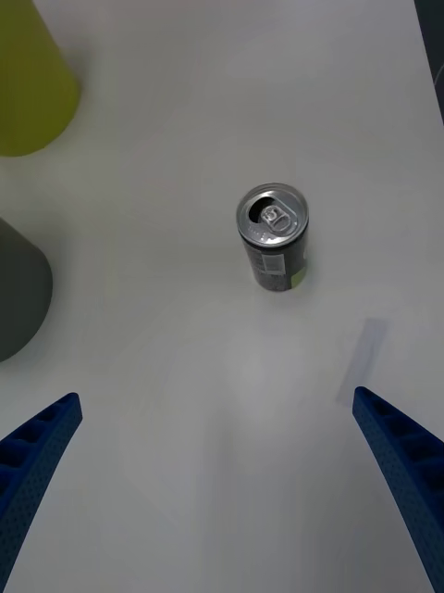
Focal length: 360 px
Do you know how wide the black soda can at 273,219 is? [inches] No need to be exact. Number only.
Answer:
2
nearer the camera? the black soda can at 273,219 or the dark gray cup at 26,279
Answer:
black soda can
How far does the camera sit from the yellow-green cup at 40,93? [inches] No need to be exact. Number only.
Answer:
17
